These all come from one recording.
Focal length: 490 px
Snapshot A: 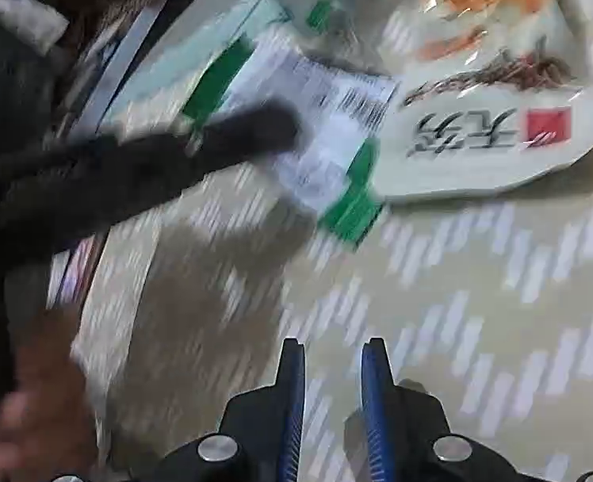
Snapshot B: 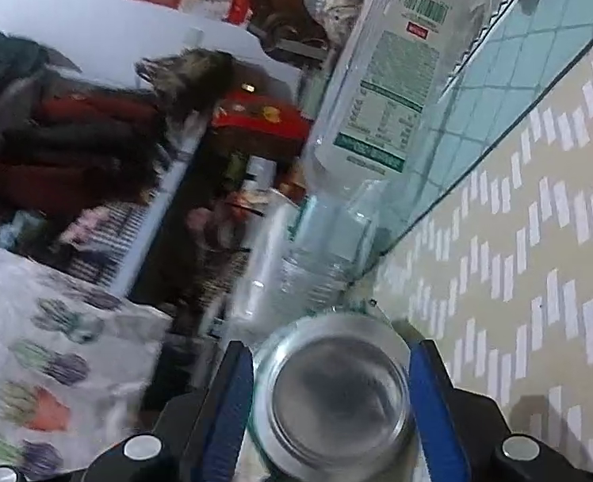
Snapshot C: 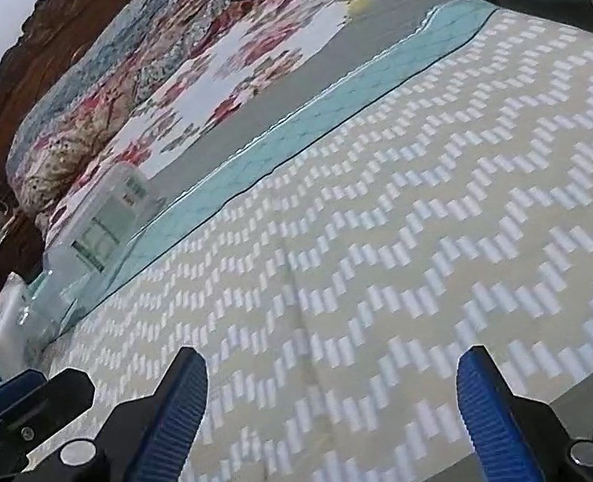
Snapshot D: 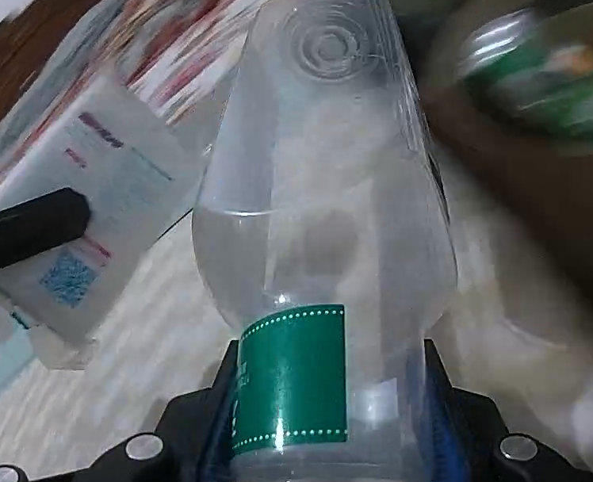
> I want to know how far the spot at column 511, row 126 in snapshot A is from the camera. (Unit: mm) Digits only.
132
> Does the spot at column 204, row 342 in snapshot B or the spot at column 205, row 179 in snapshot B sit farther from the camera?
spot at column 205, row 179 in snapshot B
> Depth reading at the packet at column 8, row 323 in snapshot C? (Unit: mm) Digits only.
383
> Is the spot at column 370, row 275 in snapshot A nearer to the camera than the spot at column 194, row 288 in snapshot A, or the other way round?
spot at column 370, row 275 in snapshot A
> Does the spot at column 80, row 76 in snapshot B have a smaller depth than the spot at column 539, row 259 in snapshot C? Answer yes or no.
no
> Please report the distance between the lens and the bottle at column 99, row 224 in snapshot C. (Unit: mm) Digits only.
444
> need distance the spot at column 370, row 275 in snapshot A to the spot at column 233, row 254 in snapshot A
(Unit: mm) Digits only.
88
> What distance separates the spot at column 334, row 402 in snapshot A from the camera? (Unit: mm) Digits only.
147
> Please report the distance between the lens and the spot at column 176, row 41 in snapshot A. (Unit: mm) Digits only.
594
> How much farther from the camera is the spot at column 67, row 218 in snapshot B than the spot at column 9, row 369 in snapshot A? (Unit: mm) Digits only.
1489
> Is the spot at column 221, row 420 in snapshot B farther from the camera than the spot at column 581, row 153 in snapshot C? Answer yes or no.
no
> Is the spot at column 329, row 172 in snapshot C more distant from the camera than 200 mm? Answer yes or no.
yes
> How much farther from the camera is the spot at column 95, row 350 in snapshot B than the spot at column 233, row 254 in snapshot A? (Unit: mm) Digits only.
852
